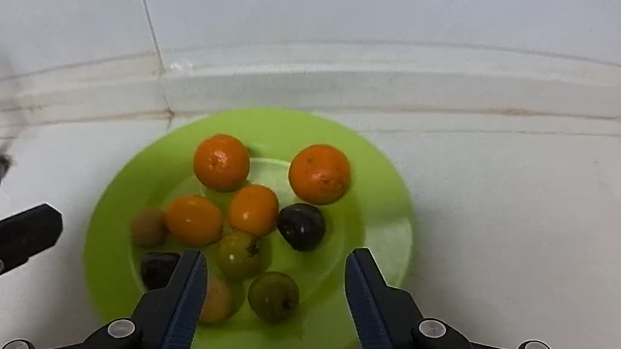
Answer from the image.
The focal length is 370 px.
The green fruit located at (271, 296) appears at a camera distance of 0.18 metres.
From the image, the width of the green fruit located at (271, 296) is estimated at 0.03 metres.
